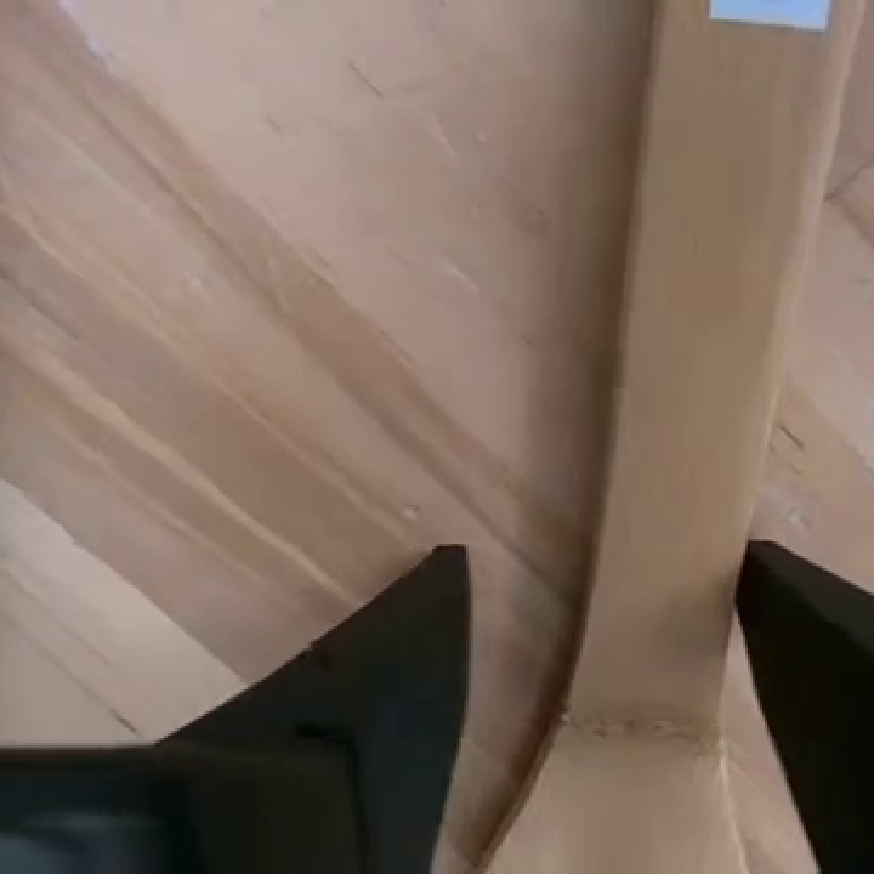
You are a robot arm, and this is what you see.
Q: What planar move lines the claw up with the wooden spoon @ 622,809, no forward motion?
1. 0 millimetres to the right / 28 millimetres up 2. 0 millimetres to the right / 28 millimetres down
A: 2.
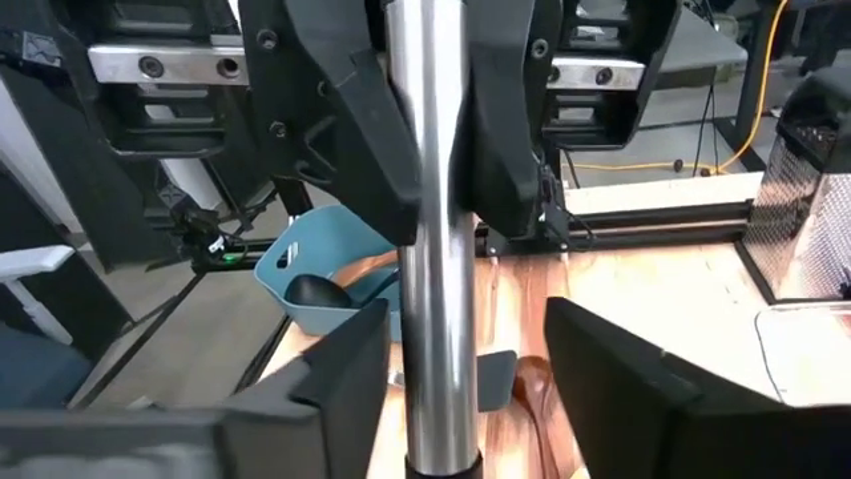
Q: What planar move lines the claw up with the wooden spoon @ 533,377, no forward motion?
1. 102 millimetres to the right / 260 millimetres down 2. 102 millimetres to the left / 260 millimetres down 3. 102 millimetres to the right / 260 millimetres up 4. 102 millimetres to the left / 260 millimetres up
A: 1.
